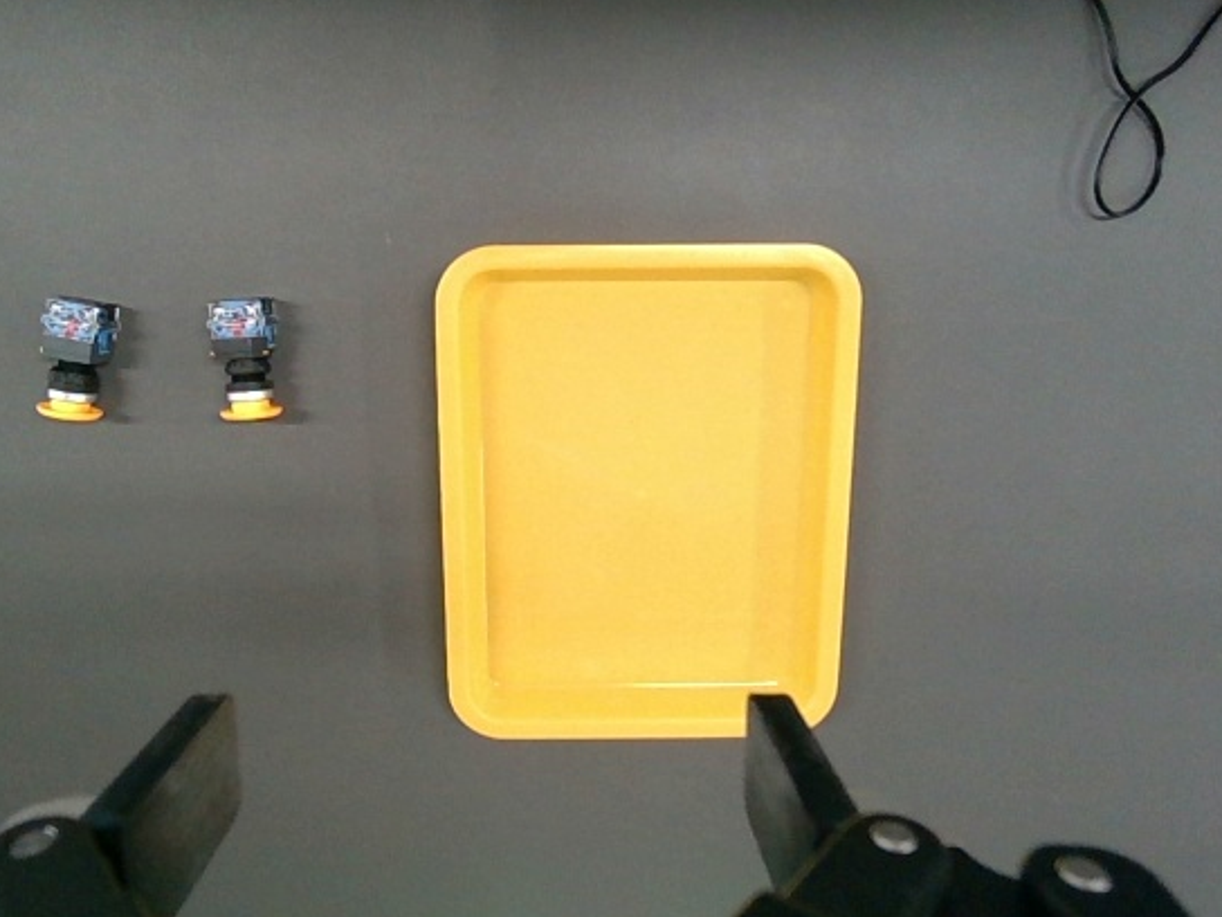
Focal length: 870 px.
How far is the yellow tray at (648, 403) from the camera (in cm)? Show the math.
Actual size ≈ 33.1 cm
Edges: (648, 248), (648, 736)
Size in the image = 736 - 248 = 488 px
Distance from the camera = focal length × actual size / size in the image = 870 × 33.1 / 488 = 59.0 cm
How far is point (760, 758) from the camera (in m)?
0.138
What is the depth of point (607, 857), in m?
0.649
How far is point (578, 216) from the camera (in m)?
0.560
